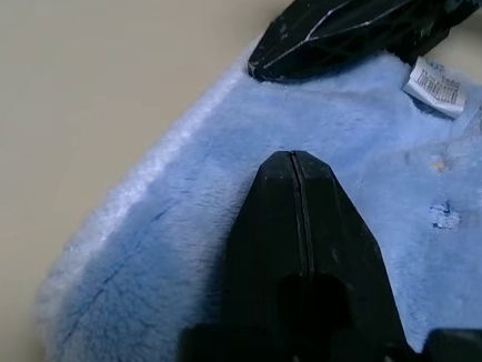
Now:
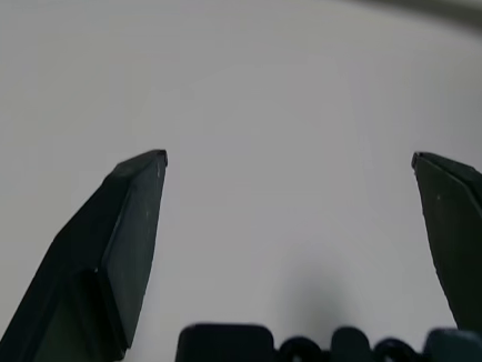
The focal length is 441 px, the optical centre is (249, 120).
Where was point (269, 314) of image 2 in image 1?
out of view
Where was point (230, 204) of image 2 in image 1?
hidden
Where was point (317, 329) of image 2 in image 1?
out of view
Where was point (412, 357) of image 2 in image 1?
on the gripper
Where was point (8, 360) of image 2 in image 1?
on the gripper
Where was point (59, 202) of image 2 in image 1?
hidden
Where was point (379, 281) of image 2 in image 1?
out of view
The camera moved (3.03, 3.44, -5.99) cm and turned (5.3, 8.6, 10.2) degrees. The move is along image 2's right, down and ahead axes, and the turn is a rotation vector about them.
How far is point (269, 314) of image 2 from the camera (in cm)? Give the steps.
In image 1: out of view, so can't triangulate
Estimated depth ≈ 16.3 cm
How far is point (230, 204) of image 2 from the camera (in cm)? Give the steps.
In image 1: hidden, so can't triangulate
Estimated depth ≈ 19.8 cm
